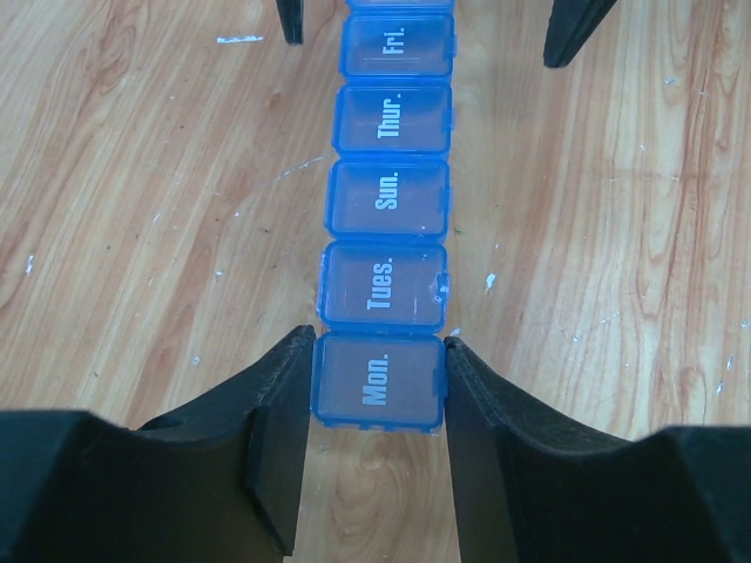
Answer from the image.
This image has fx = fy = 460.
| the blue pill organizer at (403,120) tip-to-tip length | 3.9 cm |
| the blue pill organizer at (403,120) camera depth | 15.0 cm |
